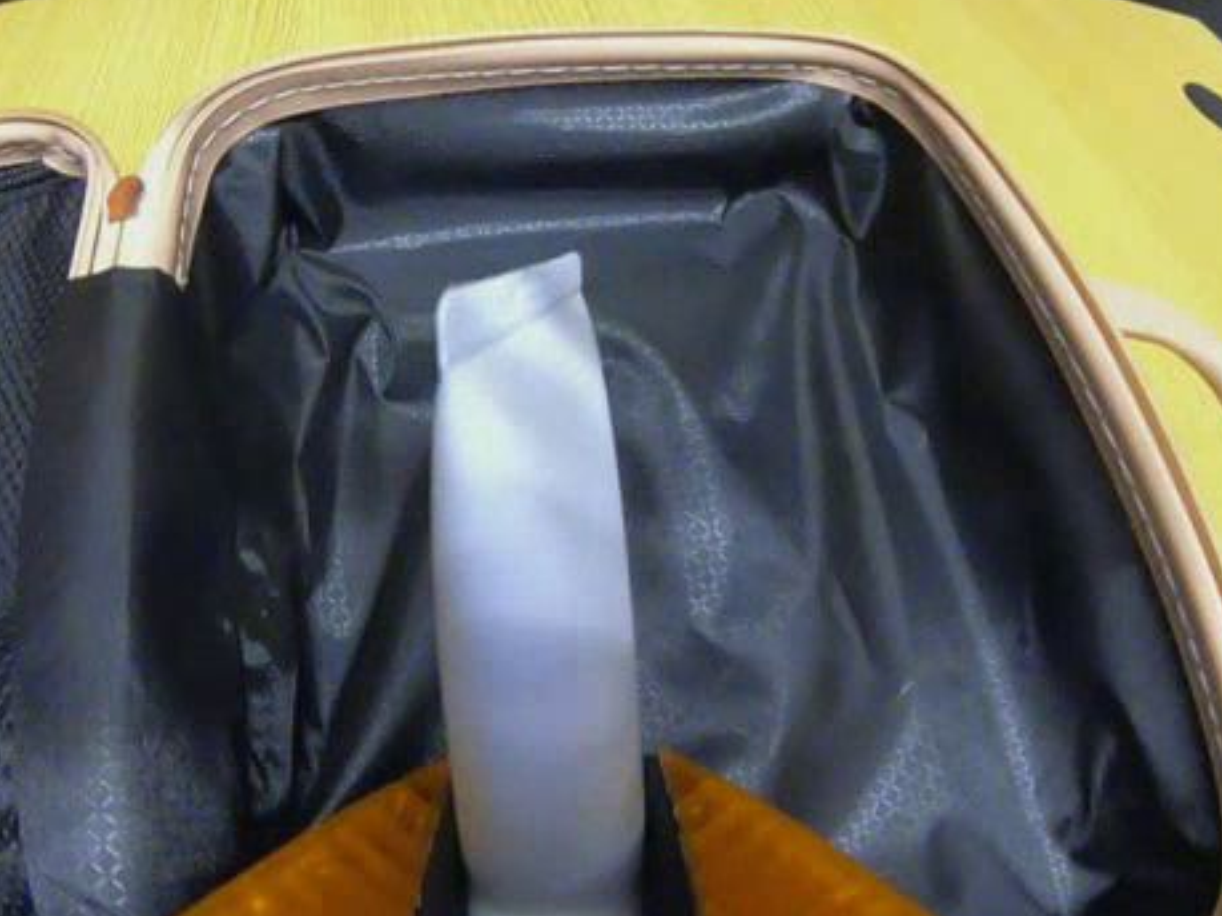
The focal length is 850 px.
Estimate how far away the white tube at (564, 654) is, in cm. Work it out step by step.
Actual size ≈ 2.7 cm
Endpoints: (441, 664), (635, 649)
Size in the image = √((635 − 441)² + (664 − 649)²) = 195 px
Distance = focal length × actual size ÷ size in the image = 850 × 2.7 ÷ 195 = 11.8 cm
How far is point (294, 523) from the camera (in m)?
0.202
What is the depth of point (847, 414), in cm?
24.2
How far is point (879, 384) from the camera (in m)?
0.248
